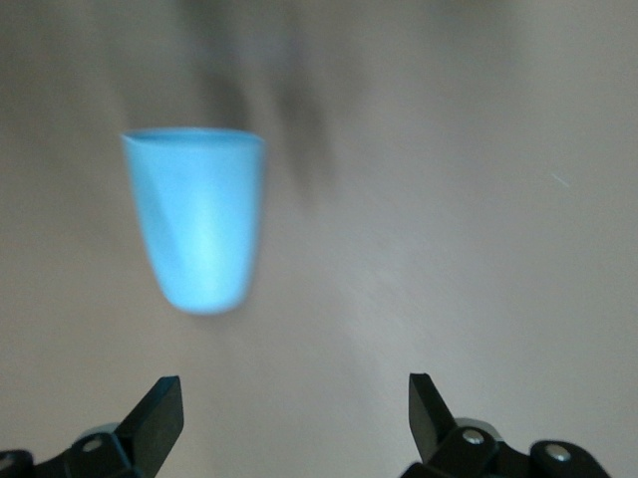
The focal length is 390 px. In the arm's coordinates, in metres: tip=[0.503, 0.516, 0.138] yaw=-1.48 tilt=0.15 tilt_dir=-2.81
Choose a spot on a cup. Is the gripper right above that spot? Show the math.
Cup: pixel (199, 224)
Spot straight below the gripper: (298, 273)
Offset right in the picture ~ -0.053 m
Offset up in the picture ~ 0.054 m
Picture right, in the arm's axes = (cos(yaw), sin(yaw)) = (cos(-1.48), sin(-1.48)) = (0.091, -0.996)
Picture up, in the arm's axes = (-sin(yaw), cos(yaw)) = (0.996, 0.091)
Move = offset right * picture right + offset up * picture up = -0.053 * (0.091, -0.996) + 0.054 * (0.996, 0.091) = (0.049, 0.058) m
New position = tip + move = (0.503, 0.516) + (0.049, 0.058) = (0.552, 0.574) m
Length of the move = sqrt(0.049**2 + 0.058**2) = 0.076 m
Lined up (within 0.02 m)? 0.076 >= 0.02, so no
